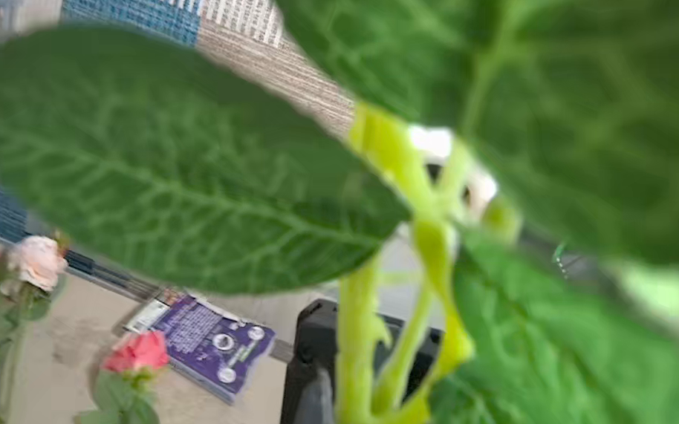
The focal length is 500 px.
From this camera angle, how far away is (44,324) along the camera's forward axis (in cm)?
74.7

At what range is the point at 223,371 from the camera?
0.76 metres

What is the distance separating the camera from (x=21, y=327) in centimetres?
72.7

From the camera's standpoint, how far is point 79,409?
0.67 m

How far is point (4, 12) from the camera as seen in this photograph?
0.75 meters

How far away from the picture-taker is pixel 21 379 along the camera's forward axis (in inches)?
26.46

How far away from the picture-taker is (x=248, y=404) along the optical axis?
0.76m

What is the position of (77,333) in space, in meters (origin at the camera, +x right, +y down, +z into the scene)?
(-0.369, 0.152, 0.753)

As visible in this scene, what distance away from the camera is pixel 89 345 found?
0.75 m

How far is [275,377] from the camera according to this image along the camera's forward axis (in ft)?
2.68

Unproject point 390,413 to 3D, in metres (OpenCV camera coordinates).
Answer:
(0.009, 0.032, 0.093)
